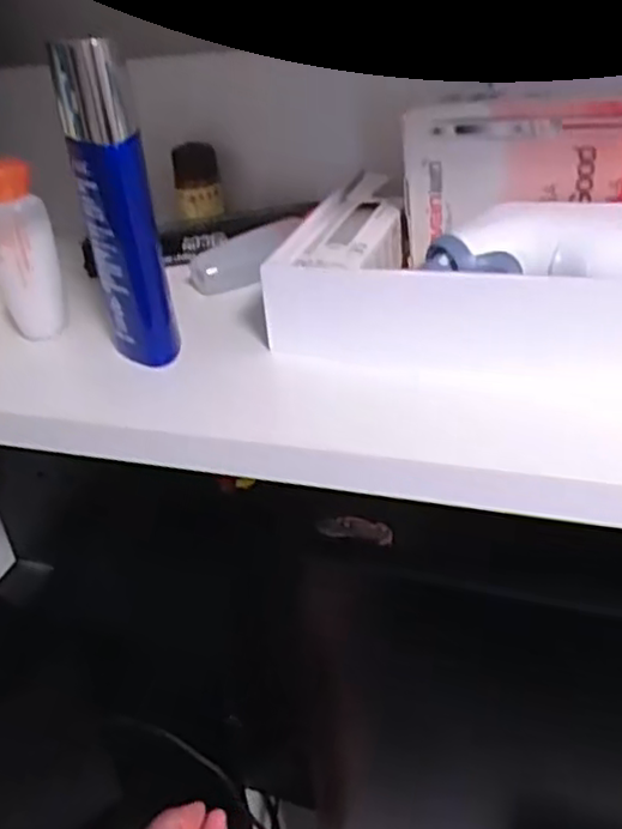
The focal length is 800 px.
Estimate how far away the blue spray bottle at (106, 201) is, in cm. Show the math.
Edge pixels: (78, 39), (157, 367)
True span: about 11.3 cm
Span in pixels = sqrt((157 - 78)^2 + (367 - 39)^2) = 337 px
Depth = focal length * true span / span in pixels = 800 * 11.3 / 337 = 26.8 cm
